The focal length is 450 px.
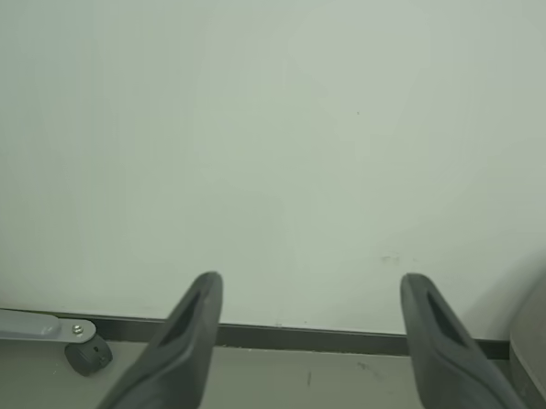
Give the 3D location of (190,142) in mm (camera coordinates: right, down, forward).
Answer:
(-99, -75, 575)

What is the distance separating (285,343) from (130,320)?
0.26m

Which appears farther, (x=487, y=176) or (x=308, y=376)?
(x=308, y=376)

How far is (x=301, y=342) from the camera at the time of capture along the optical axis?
29.37 inches

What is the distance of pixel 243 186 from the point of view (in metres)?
0.61

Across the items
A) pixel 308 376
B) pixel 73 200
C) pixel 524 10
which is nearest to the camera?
pixel 524 10

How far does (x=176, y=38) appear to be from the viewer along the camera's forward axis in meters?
0.52

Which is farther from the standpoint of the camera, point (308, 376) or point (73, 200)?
point (308, 376)

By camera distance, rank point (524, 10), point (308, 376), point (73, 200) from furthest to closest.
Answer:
1. point (308, 376)
2. point (73, 200)
3. point (524, 10)

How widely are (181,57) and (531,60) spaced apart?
421 millimetres

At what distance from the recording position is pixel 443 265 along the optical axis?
2.266 ft

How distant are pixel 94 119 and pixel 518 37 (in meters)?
0.51

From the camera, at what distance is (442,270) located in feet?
2.27

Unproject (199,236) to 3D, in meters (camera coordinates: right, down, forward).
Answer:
(-0.101, 0.046, 0.638)

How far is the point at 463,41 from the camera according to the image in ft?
1.75

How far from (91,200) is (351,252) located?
370mm

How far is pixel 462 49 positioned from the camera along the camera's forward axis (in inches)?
21.15

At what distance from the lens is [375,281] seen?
0.70 m

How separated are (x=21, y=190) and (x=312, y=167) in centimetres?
37.2

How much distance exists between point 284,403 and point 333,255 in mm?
244

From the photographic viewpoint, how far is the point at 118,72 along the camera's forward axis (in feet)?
1.75

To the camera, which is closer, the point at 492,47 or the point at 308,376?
the point at 492,47

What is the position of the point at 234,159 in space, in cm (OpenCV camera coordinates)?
(-4.7, -5.7, 58.9)
